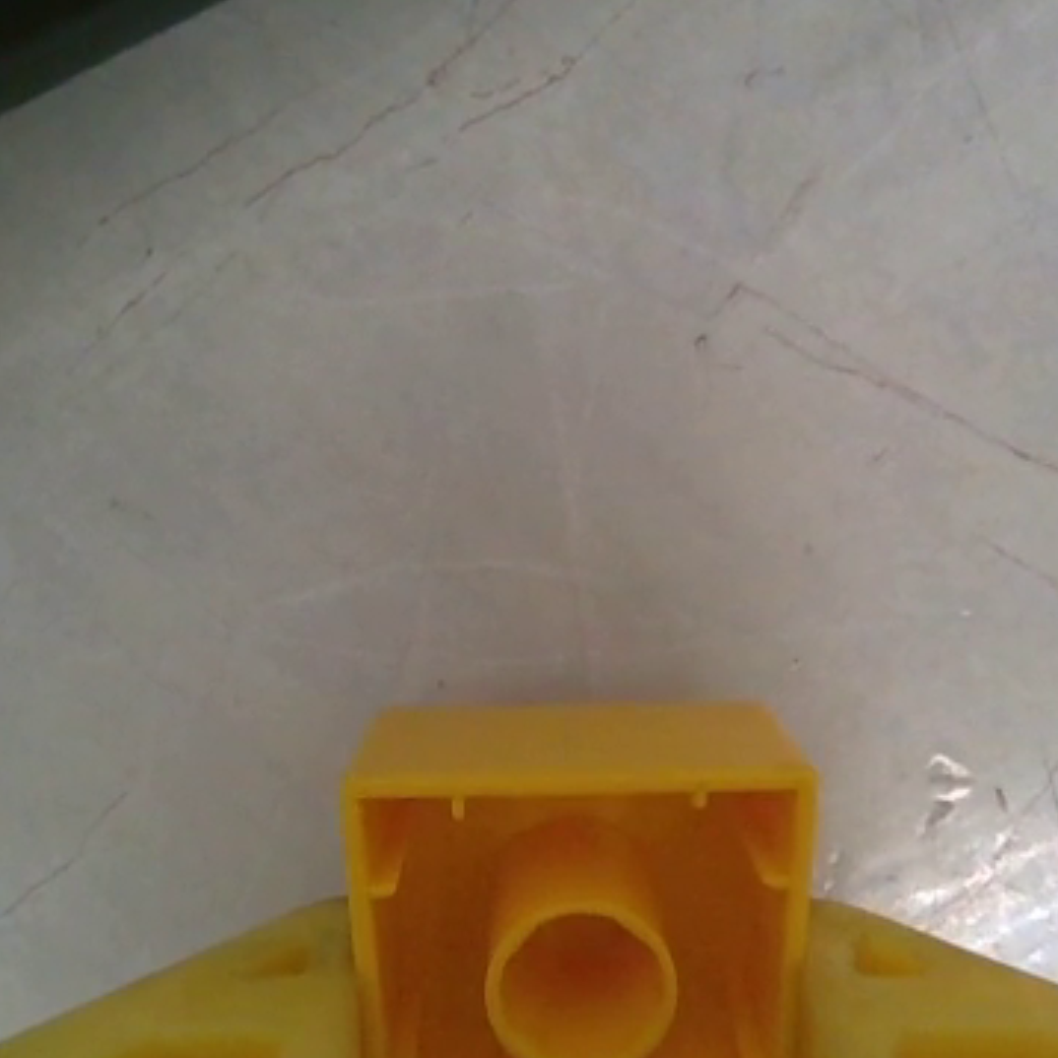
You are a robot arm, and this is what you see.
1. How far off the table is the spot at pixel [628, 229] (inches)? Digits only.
0.0
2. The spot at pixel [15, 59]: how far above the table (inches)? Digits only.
1.1
